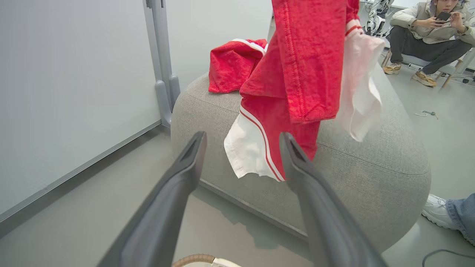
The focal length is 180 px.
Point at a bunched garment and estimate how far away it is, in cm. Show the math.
Location: (231, 63)
Edges: (237, 39), (237, 90)
Size in the image = 90 - 39 = 51 px
Real size ≈ 10.5 cm
Distance = focal length * real size / size in the image = 180 * 10.5 / 51 = 37.1 cm
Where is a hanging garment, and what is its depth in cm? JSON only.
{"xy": [308, 67], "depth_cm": 19.5}
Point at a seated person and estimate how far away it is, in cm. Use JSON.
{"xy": [426, 33], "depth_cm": 147.9}
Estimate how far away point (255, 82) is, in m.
0.262
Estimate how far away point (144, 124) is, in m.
0.673
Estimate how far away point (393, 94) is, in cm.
49.3
